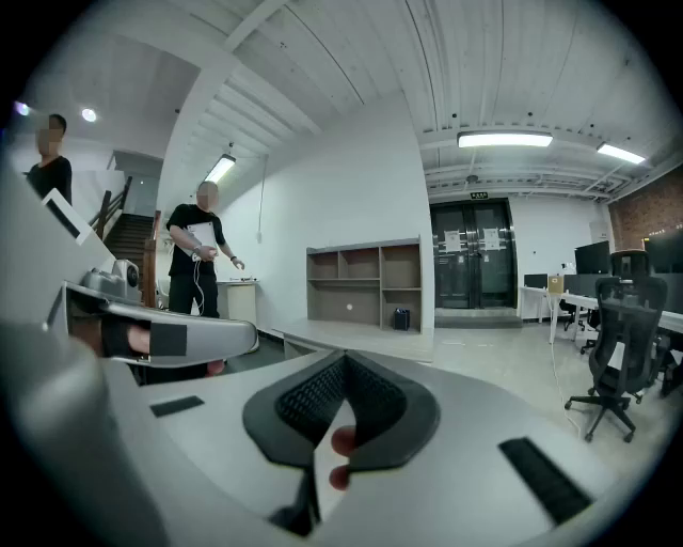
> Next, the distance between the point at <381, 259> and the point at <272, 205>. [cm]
approx. 155.0 centimetres
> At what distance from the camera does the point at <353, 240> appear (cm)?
approx. 124.4 centimetres
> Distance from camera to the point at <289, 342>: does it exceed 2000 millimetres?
no
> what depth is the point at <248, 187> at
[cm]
approx. 216.3 centimetres
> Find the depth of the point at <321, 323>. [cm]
approx. 119.4 centimetres
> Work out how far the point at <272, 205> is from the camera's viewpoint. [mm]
approx. 1792 millimetres
